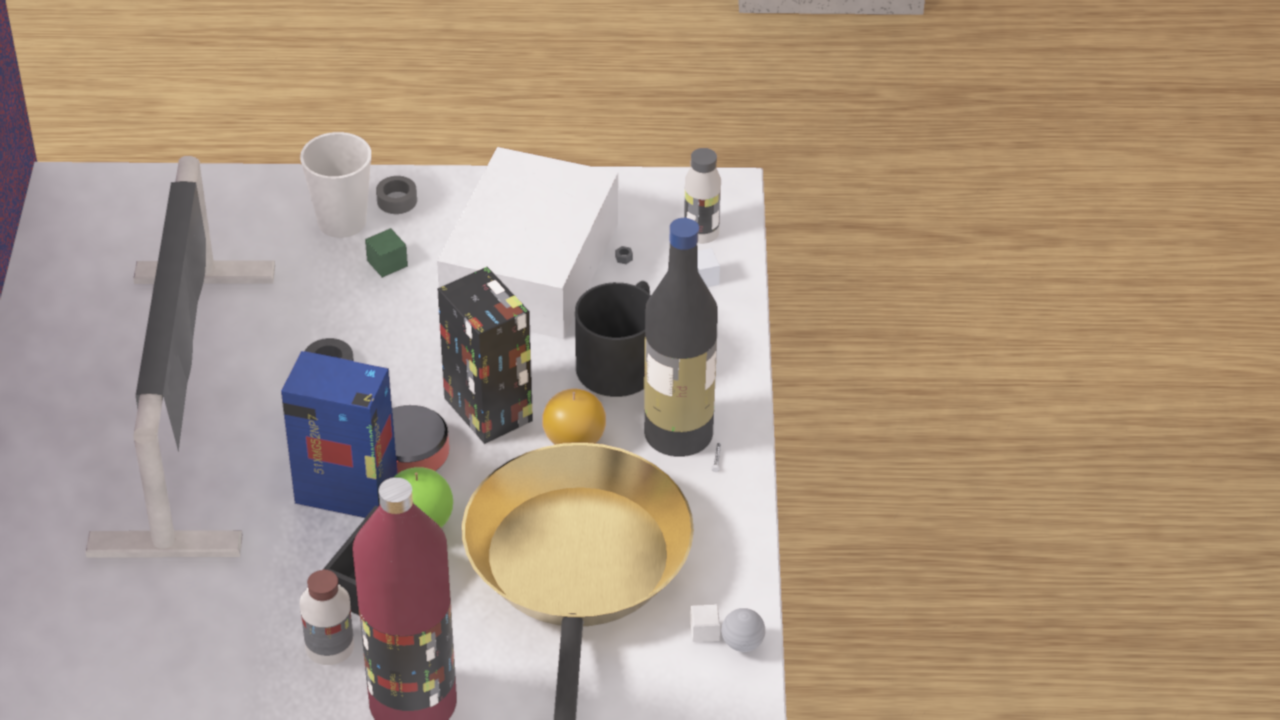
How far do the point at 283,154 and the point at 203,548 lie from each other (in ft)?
6.542

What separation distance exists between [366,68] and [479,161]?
335mm

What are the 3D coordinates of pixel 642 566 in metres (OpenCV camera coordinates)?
(0.003, 0.215, 2.807)

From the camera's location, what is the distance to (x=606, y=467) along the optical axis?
2.876 meters

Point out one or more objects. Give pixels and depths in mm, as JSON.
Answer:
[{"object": "bottle", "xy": [326, 619], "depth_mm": 2667}, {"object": "box", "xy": [536, 233], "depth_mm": 3057}]

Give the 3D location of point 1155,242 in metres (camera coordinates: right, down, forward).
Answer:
(0.874, -0.199, 4.573)

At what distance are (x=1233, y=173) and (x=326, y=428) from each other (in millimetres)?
2392

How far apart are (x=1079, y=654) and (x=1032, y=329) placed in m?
0.680

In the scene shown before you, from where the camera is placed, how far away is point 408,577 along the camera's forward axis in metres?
2.491

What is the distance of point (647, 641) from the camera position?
274.2cm

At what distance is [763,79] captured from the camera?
4.875m

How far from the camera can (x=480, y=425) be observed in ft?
9.580

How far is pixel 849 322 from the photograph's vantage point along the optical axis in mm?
4429

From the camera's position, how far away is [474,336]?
282.9 centimetres

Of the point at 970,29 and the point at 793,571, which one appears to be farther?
the point at 970,29

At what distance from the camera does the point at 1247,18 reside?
5.014 m

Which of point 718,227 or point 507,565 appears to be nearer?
point 507,565

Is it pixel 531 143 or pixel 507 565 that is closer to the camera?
pixel 507 565
